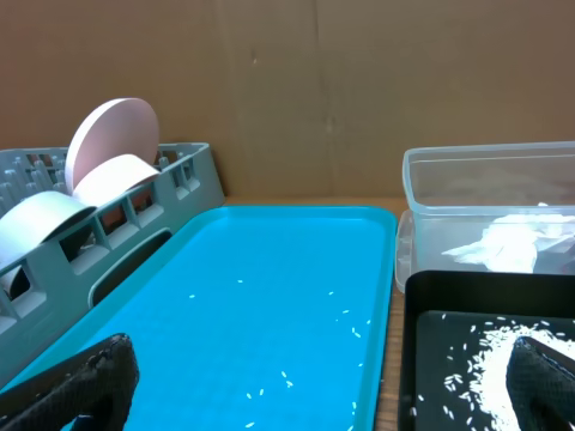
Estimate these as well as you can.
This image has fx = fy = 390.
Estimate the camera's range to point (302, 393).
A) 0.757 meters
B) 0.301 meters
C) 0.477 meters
B) 0.301 meters
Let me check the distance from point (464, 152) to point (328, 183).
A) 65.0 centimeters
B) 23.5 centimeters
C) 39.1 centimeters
B) 23.5 centimeters
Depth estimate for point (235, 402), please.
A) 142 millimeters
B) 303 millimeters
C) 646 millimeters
B) 303 millimeters
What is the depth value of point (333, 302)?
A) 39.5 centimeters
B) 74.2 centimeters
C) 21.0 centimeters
A) 39.5 centimeters
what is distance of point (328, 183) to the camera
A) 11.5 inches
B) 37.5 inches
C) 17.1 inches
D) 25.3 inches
D) 25.3 inches
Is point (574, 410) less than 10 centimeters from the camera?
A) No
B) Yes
B) Yes
